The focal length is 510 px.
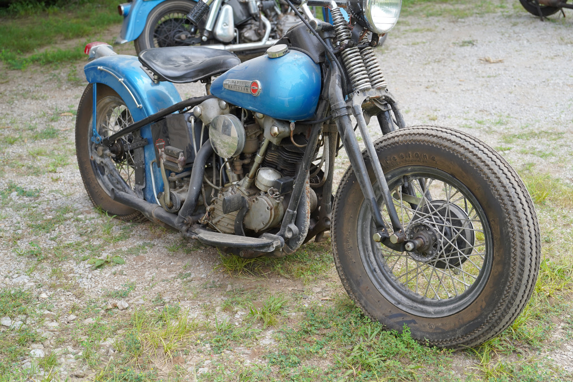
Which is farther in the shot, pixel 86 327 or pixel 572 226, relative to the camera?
pixel 572 226

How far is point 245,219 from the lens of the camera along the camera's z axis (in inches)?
114

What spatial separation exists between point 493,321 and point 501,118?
150 inches

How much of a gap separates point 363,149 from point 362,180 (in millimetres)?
226

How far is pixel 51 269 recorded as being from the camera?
3201 millimetres

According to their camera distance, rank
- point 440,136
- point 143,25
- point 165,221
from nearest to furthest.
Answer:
point 440,136
point 165,221
point 143,25

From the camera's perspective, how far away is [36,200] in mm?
4152

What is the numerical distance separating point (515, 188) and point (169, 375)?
170 cm

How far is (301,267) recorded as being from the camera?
3123 millimetres

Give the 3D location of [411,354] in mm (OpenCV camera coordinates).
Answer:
(563, 737, 2314)

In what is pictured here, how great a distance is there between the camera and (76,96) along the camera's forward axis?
6797mm

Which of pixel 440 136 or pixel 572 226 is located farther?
pixel 572 226

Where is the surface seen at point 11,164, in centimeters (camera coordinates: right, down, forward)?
(-259, -25, 482)

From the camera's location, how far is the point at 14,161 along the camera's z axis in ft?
16.0

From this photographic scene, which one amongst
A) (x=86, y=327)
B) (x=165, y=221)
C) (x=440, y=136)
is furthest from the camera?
(x=165, y=221)

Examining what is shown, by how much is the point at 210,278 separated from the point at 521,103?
4.38 metres

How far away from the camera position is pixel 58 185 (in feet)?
14.6

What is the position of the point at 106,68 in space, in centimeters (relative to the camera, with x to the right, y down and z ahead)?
(-123, -83, 349)

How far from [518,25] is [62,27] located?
8513 millimetres

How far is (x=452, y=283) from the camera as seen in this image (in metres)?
2.75

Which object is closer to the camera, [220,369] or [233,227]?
[220,369]

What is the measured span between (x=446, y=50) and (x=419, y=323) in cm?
662

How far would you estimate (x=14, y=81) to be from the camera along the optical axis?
7406 millimetres
